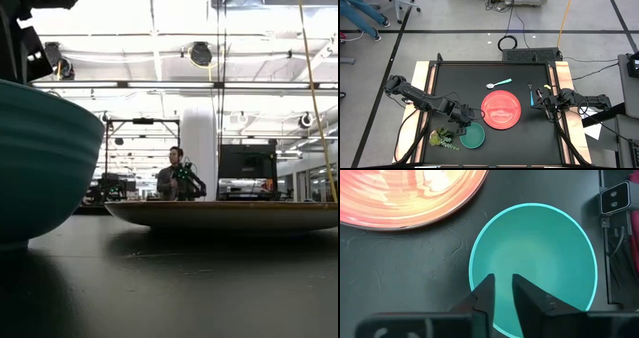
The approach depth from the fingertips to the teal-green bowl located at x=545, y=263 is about 113 mm.
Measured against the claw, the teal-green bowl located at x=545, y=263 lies right.
